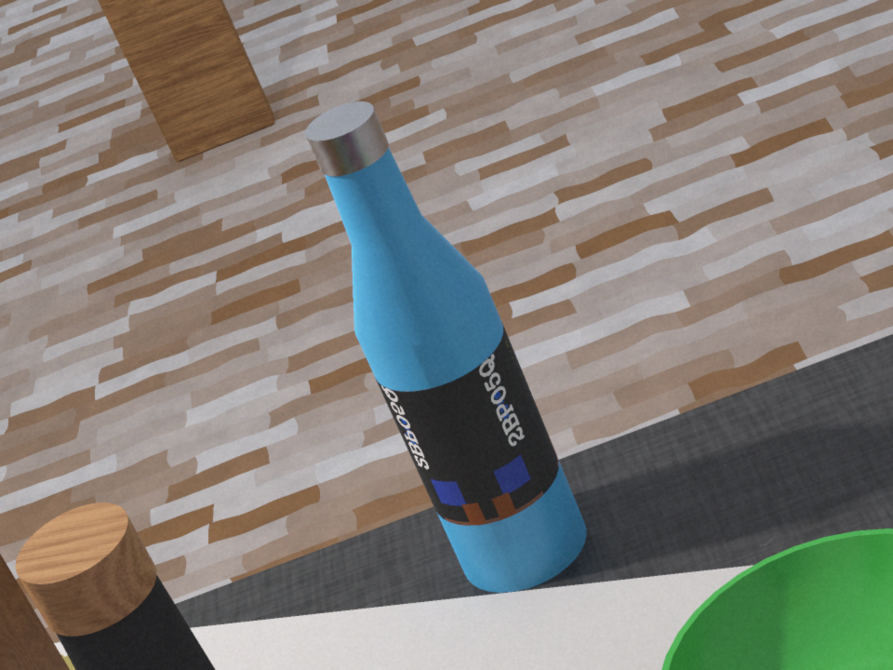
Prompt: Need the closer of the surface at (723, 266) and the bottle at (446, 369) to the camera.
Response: bottle at (446, 369)

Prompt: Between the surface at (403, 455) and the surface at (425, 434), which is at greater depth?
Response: surface at (403, 455)

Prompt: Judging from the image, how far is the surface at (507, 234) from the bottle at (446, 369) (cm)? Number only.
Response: 208

